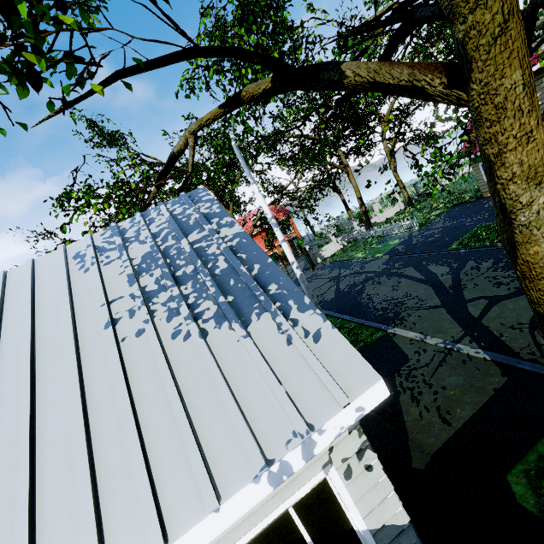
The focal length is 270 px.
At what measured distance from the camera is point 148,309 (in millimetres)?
3750

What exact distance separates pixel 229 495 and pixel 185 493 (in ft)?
1.30

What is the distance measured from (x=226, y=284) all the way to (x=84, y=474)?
7.90ft

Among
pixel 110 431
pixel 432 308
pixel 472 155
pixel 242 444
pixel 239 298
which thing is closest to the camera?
pixel 242 444

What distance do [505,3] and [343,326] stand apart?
11.1 meters

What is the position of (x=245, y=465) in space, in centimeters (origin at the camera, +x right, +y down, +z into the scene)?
(-24, 173, 244)

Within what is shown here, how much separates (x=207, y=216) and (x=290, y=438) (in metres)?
3.76

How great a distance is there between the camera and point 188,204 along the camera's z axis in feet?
17.1

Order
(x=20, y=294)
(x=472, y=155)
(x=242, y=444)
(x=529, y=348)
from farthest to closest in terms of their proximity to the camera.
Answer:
(x=472, y=155), (x=529, y=348), (x=20, y=294), (x=242, y=444)

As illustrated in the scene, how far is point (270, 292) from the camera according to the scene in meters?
3.66

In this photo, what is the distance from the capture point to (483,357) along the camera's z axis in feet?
22.5

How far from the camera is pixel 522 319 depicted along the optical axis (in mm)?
7463

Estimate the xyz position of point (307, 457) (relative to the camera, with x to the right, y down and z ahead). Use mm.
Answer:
(325, 1700, 2514)

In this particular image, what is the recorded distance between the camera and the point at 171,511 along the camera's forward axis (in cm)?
230

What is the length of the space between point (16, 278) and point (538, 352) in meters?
10.6

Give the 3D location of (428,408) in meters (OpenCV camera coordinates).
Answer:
(3.54, 3.08, 6.18)

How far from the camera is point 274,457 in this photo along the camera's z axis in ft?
8.04

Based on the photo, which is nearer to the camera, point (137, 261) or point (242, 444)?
point (242, 444)

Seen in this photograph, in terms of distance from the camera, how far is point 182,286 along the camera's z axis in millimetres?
3943

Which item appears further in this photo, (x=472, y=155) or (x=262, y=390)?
(x=472, y=155)

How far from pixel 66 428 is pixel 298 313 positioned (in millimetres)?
2766

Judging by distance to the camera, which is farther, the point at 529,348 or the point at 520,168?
the point at 529,348

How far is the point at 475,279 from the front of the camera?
34.8 feet
